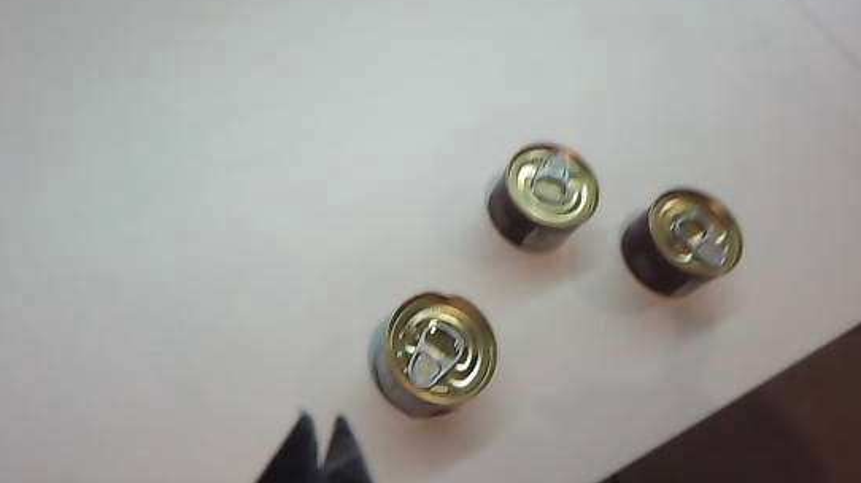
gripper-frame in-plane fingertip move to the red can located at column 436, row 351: Right by 1.1 inches / down by 6.5 inches.
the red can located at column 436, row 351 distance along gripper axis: 7.4 inches.
